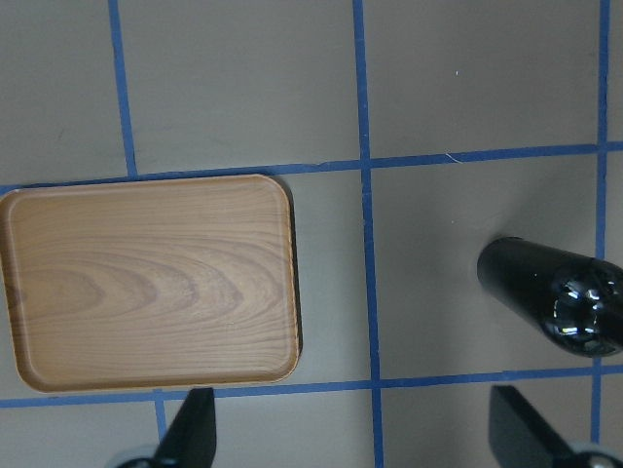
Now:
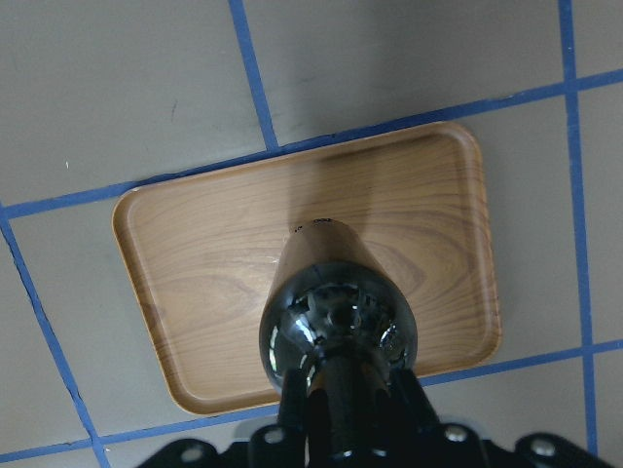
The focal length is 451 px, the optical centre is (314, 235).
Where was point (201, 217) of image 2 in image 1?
[67, 221]
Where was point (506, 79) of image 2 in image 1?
[316, 151]
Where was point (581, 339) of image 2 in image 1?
[370, 374]
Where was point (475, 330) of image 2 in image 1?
[281, 350]
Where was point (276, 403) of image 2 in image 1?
[108, 392]
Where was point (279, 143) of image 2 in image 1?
[138, 172]
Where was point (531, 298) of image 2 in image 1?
[329, 331]
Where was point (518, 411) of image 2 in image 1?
[316, 433]
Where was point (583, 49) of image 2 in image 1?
[375, 138]
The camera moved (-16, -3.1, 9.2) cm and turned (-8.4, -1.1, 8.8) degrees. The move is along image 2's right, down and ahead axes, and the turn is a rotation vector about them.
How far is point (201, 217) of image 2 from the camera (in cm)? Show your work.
Match in image 1: (67, 221)
Lens distortion: small
Corrected for the turn = (67, 221) rotated by (8.4, 1.1, -8.8) degrees = (72, 192)
Shift in x = 72 - 201 = -129 px
Pixels from centre = 72 - 314 = -242 px
Depth = (focal length * move right - pixels from centre * move ahead) / shift = (451 * (-16) - (-242) * 9.2) / (-129) = (-7216 - (-2226.4)) / (-129) = -4989.6 / (-129) = 38.7 cm
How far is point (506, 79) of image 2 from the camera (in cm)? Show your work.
Match in image 1: (316, 151)
Lens distortion: small
Corrected for the turn = (316, 151) rotated by (8.4, 1.1, -8.8) degrees = (306, 80)
Shift in x = 306 - 506 = -200 px
Pixels from centre = 306 - 314 = -8 px
Depth = (focal length * move right - pixels from centre * move ahead) / shift = (451 * (-16) - (-8) * 9.2) / (-200) = (-7216 - (-73.6)) / (-200) = -7142.4 / (-200) = 35.7 cm
